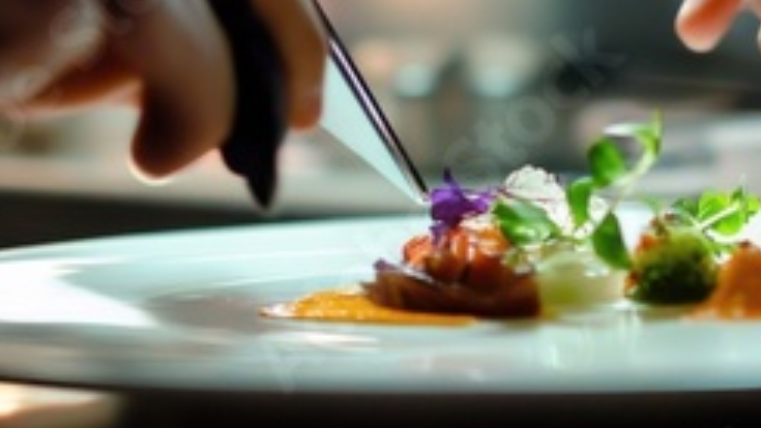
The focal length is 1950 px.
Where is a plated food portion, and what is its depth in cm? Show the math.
Position in the image: (566, 252)
Edges: (268, 308), (747, 240)
Span in the image = sqrt((747 - 268)^2 + (308 - 240)^2) = 484 px
Physical span ≈ 9.5 cm
Depth = focal length * physical span / span in the image = 1950 * 9.5 / 484 = 38.3 cm
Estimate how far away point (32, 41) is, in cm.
29.3
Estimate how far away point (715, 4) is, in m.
0.468
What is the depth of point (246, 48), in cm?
31.3
